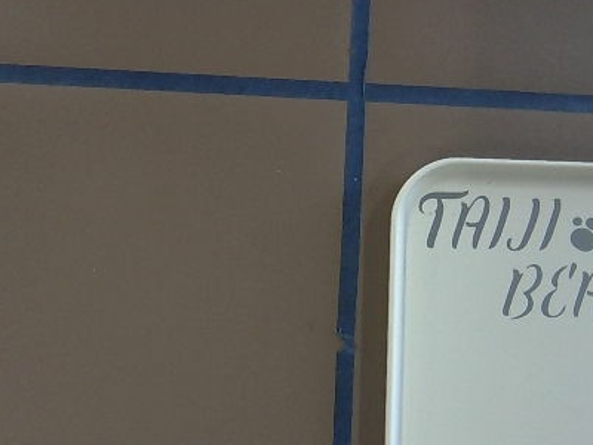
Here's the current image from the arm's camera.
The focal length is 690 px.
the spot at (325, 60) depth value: 0.373 m
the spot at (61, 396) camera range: 0.360 m
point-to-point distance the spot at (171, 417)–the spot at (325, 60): 0.209 m
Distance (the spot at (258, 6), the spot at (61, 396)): 0.233 m
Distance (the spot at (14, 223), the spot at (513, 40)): 0.286 m
